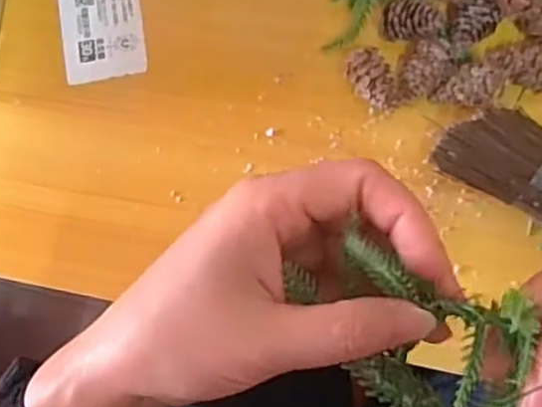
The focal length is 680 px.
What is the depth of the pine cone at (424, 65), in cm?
35.2
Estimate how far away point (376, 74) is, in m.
0.347
